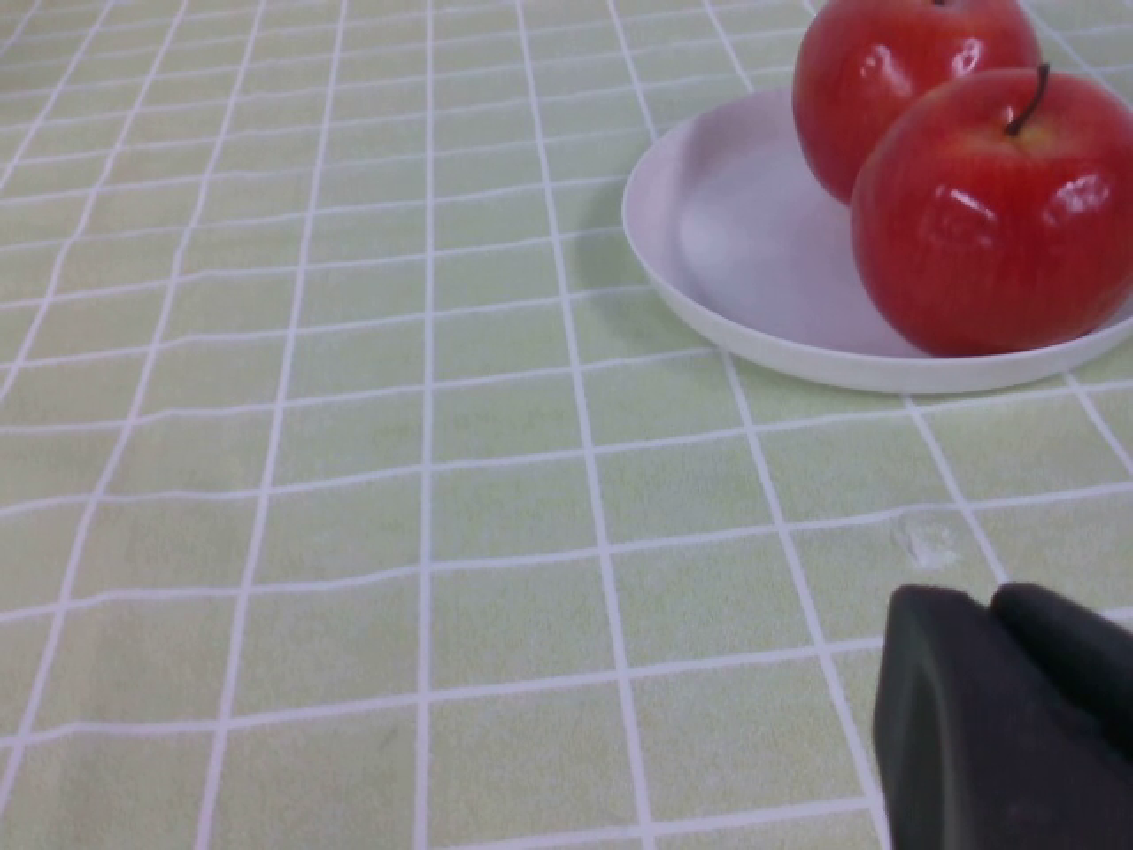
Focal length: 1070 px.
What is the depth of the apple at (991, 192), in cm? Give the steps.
Actual size ≈ 7.8 cm
Edges: (991, 71), (991, 353)
Size in the image = 353 - 71 = 282 px
Depth = focal length · actual size / size in the image = 1070 · 7.8 / 282 = 29.6 cm
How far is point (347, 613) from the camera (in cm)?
28.3
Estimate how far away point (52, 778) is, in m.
0.256
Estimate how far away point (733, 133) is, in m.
0.426
